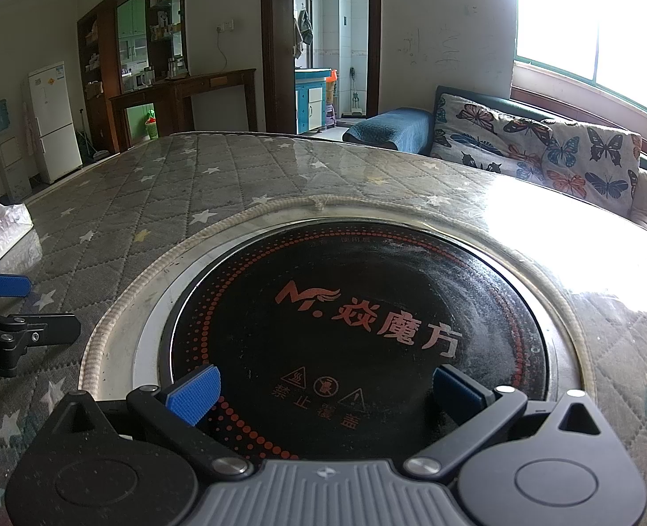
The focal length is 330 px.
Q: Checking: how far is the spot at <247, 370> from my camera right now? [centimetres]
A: 16 cm
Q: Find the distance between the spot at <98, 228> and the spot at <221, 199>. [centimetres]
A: 14 cm
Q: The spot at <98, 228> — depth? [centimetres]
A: 29 cm
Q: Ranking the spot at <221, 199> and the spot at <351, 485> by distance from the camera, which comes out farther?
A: the spot at <221, 199>
